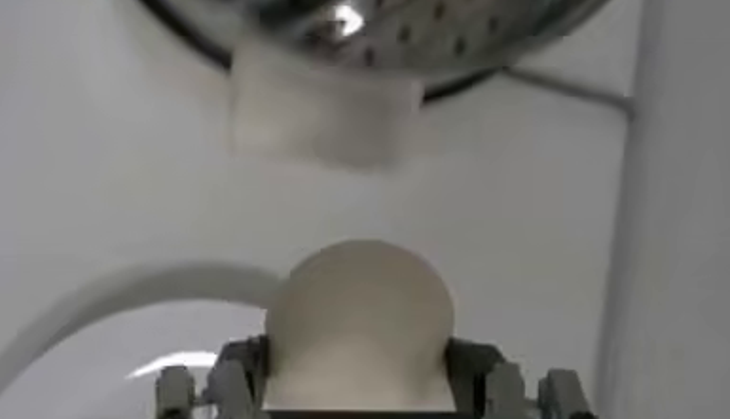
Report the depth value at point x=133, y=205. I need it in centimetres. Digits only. 42.7
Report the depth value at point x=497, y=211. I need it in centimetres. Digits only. 51.4
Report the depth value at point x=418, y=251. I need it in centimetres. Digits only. 49.1
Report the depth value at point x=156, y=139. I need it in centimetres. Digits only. 43.5
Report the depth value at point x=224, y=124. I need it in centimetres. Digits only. 45.0
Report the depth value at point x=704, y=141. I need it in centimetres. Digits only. 52.0
